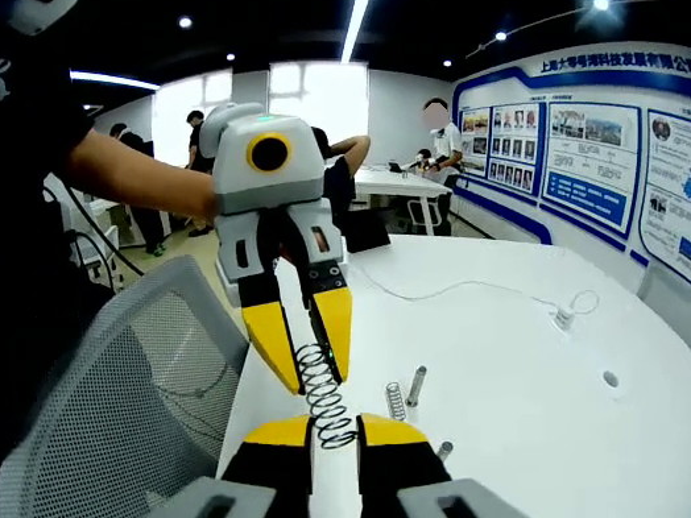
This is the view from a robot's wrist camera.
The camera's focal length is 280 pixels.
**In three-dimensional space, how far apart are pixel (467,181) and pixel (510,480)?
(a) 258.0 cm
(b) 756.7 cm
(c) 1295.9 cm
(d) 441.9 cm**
d

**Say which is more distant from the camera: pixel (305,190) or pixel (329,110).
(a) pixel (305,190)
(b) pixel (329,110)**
b

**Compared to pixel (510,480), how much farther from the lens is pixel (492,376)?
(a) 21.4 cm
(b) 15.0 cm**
b

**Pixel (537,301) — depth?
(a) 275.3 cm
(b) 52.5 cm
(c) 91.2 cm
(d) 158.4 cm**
b

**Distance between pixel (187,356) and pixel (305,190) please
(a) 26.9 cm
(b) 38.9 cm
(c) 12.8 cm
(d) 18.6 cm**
a

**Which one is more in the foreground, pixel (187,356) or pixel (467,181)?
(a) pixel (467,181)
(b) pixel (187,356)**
b

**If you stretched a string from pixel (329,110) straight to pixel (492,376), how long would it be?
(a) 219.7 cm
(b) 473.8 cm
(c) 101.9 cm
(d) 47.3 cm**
b

